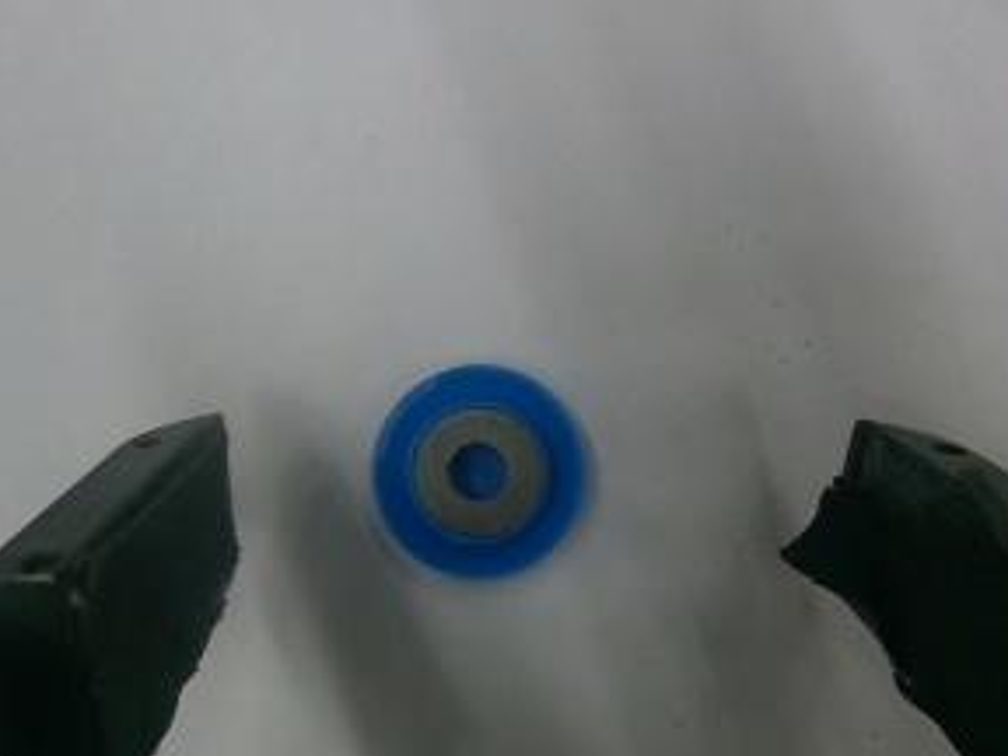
**For my lab report, what is the width of the blue disc (cm)? Leave out the unit.**
3

**How much distance separates the camera from the blue disc (cm)? Leave out the unit.**
11

